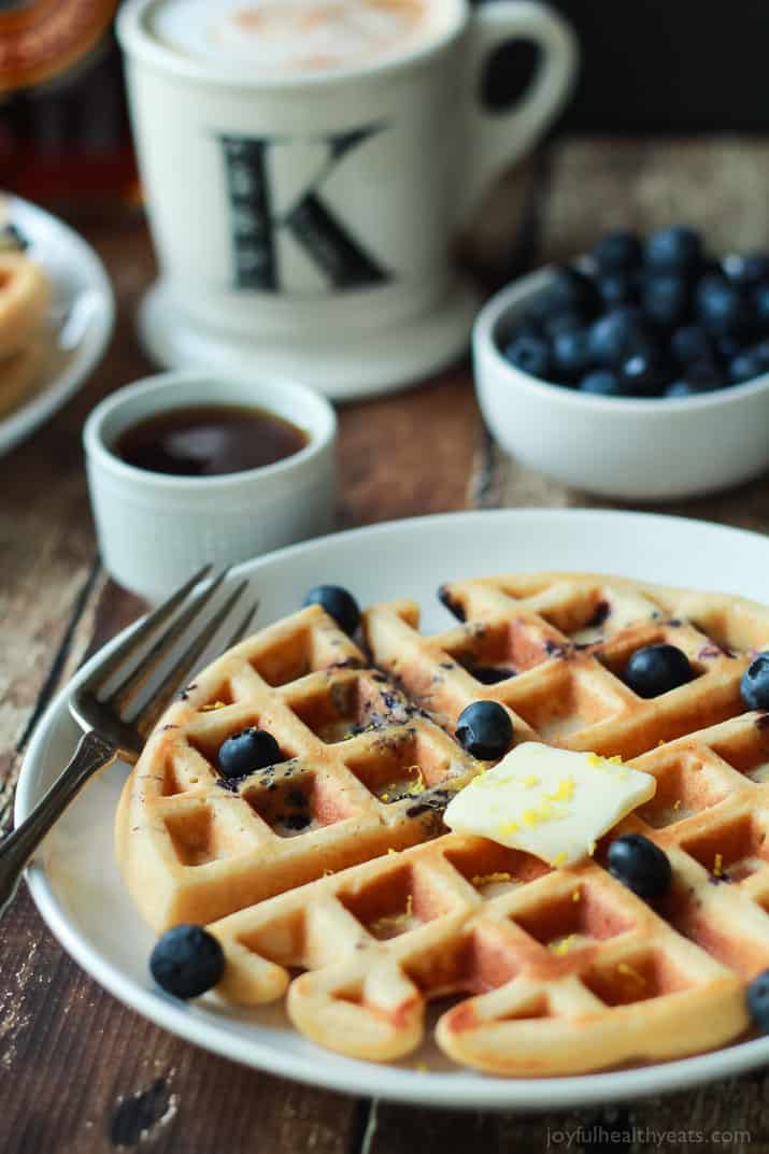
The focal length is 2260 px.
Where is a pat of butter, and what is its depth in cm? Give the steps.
Position in the image: (550, 801)
Edge pixels: (445, 812), (656, 787)
Span in the image = √((656 − 445)² + (812 − 787)²) = 212 px
Actual span ≈ 4.4 cm
Depth = focal length × actual span / span in the image = 2260 × 4.4 / 212 = 46.9 cm
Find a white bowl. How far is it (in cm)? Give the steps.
Position in the image: (205, 506)
Edge pixels: (95, 515), (335, 445)
Span in the image = √((335 − 95)² + (515 − 445)²) = 250 px
Actual span ≈ 6.6 cm
Depth = focal length × actual span / span in the image = 2260 × 6.6 / 250 = 59.7 cm
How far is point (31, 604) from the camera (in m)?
0.608
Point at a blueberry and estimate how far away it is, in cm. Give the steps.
Position in the image: (187, 962)
Edge pixels: (153, 976), (221, 948)
Span in the image = √((221 − 153)² + (976 − 948)²) = 74 px
Actual span ≈ 1.4 cm
Depth = focal length × actual span / span in the image = 2260 × 1.4 / 74 = 42.8 cm
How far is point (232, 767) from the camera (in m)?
0.500
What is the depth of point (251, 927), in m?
0.454
